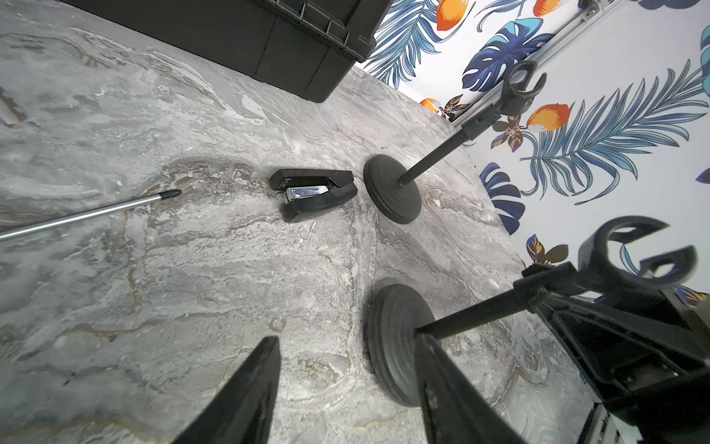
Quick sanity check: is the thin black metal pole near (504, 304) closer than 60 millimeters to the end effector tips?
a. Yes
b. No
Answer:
b.
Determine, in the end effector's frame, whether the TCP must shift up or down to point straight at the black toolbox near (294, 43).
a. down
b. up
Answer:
b.
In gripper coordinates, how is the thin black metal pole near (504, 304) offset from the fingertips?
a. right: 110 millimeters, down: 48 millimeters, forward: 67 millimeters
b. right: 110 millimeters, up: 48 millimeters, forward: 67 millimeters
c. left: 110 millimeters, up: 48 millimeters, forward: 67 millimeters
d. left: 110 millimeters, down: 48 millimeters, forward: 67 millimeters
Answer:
a.
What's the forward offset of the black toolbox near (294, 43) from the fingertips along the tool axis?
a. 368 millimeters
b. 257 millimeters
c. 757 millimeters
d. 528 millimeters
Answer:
b.
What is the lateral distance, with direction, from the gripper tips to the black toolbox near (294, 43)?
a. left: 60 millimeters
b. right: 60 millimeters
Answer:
a.
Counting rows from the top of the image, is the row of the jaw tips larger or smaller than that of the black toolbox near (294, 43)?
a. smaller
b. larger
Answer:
b.
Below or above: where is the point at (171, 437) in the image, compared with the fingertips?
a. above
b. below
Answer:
b.
